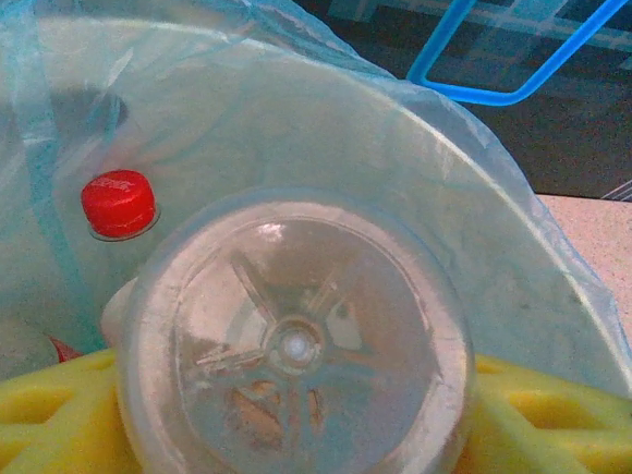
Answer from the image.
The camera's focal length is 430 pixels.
Suppose a robot drags the red cap @ x=118, y=202 a little to the right. Relative to the image, is that away from the centre or toward the centre? Return JSON.

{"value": "toward the centre"}

Suppose the robot wants the red cap @ x=118, y=202 dead centre in its view. Should it rotate the camera right or left? Return JSON.

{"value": "left"}

